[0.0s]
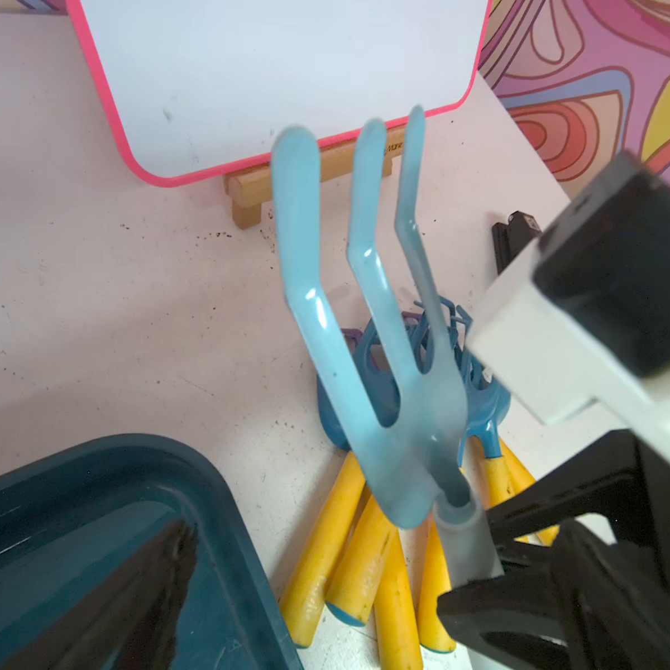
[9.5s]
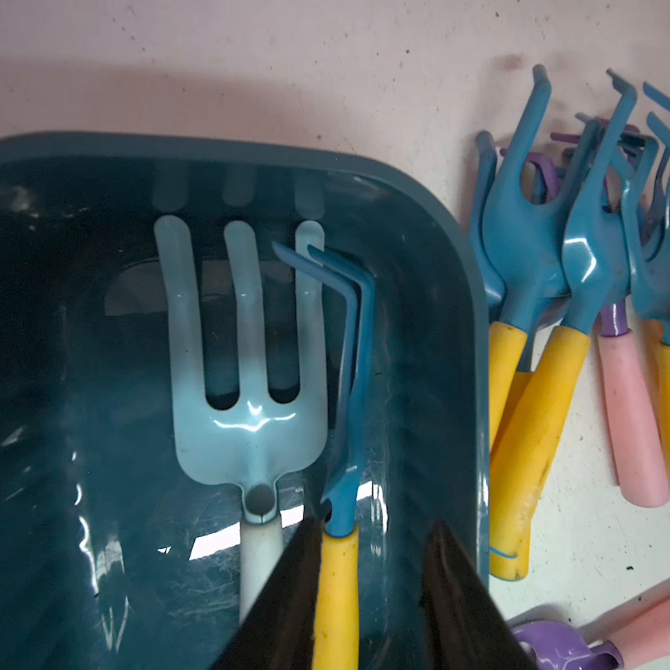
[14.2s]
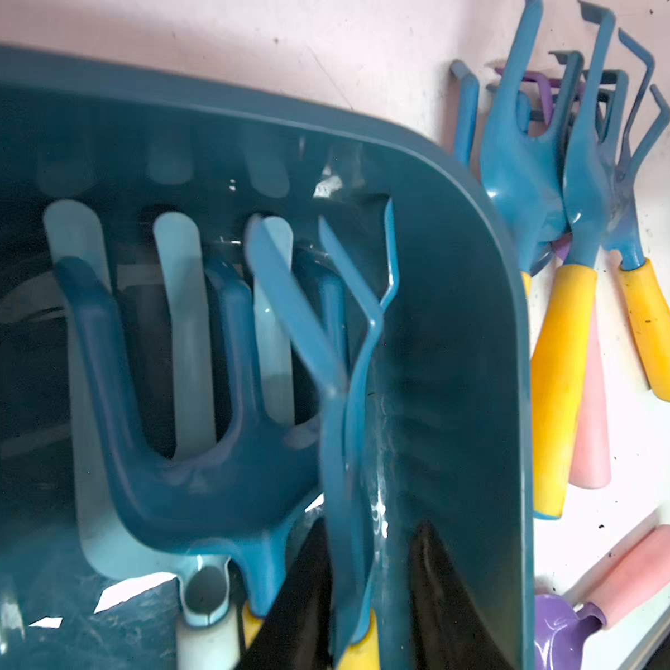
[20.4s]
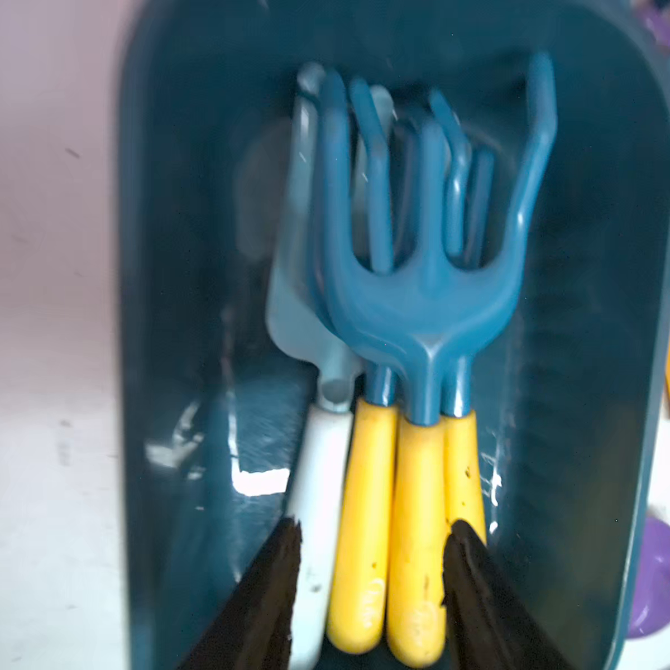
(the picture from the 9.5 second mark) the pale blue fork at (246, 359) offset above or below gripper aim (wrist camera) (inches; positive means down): -0.4
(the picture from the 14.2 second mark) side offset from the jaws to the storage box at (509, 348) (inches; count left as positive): -1.6
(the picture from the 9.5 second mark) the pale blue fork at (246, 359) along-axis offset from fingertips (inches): 2.7
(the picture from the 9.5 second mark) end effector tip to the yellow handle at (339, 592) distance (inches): 3.3
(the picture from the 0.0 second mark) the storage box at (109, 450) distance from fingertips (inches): 5.5
